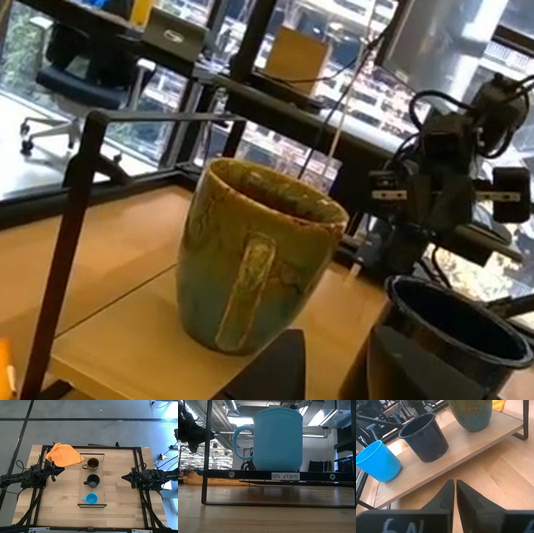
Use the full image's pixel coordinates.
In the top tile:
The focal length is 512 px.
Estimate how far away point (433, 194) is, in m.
0.592
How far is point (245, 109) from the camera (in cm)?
116.6
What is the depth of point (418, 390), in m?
0.073
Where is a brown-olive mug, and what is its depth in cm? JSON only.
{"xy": [247, 257], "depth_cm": 29.2}
